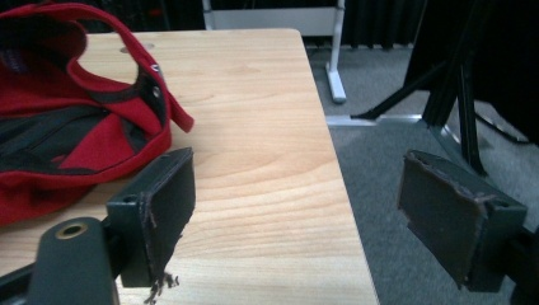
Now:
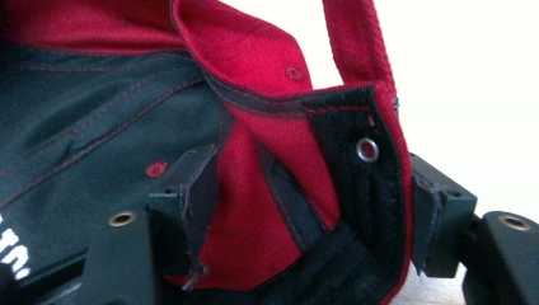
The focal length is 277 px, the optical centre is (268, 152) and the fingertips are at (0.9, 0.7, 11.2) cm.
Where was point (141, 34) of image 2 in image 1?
[56, 101]
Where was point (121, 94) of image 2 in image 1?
[38, 125]
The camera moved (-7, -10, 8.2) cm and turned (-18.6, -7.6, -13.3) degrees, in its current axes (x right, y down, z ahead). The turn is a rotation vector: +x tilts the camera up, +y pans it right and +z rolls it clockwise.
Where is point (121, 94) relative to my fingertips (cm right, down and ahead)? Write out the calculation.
Same point in image 1: (38, 125)
Lens distortion: small
Without the rotation = (38, 125) rotated by (18.6, 7.6, 13.3) degrees = (95, -15)
Shift in y = -15 − 94 = -109 px
Pixels from centre = -15 − 152 = -167 px
Depth = (focal length × move down − pixels from centre × move ahead) / shift = (277 × (-10) − (-167) × 8.2) / (-109) = (-2770 − (-1369.4)) / (-109) = -1400.6 / (-109) = 12.8 cm
Right of the camera = (x − centre x) × depth / focal length = (121 − 268) × 12.8 / 277 = -6.8 cm
Down from the camera = (y − centre y) × depth / focal length = (94 − 152) × 12.8 / 277 = -2.7 cm
From the fingertips = (right, down, depth) − fingertips = (-6.8, -2.7, 12.8) − (0.9, 0.7, 11.2) = (-7.7, -3.4, 1.6) cm
Would closing now pinch that exact spot? no
